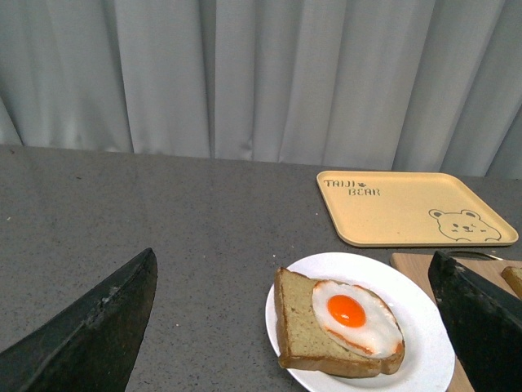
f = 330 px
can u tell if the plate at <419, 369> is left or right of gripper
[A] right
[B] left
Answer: A
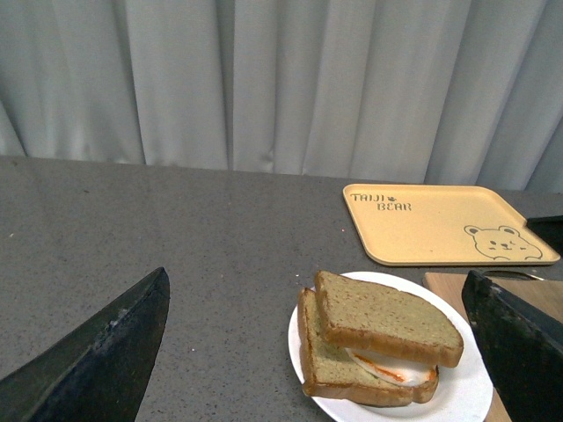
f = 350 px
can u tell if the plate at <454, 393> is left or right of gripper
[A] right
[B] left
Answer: A
